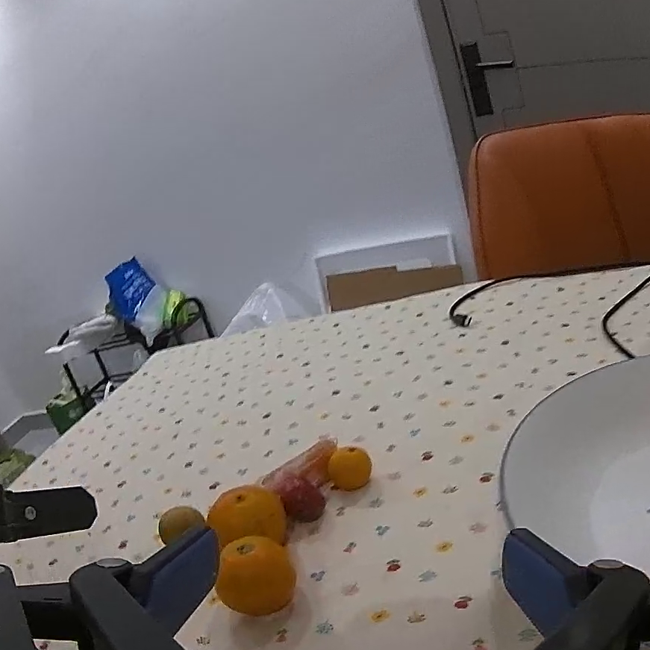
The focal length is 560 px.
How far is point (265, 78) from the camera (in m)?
1.546
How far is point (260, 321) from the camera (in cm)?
174.2
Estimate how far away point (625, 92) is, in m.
1.332
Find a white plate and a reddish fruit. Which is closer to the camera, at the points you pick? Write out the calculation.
White plate: pixel (602, 469), depth ≈ 26.2 cm
Reddish fruit: pixel (304, 502), depth ≈ 29.5 cm
Comparison: 26.2 < 29.5
Closer: white plate
